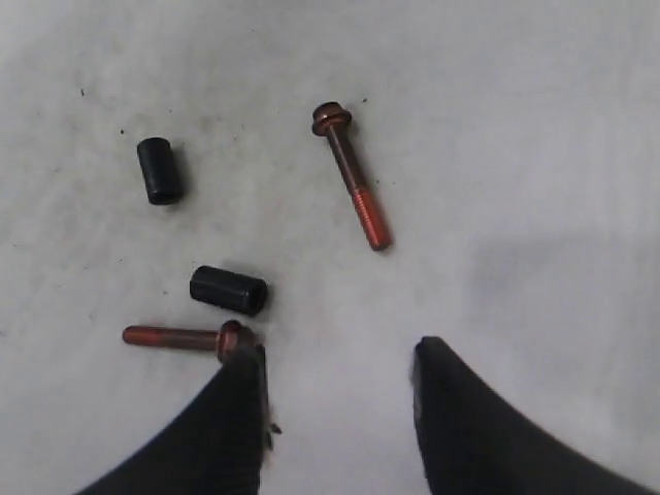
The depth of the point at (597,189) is 19.0 centimetres.
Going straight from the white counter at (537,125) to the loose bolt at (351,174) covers 7.7 centimetres.
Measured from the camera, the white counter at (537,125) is 20.1 centimetres away.
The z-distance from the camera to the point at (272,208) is 23.4 centimetres.
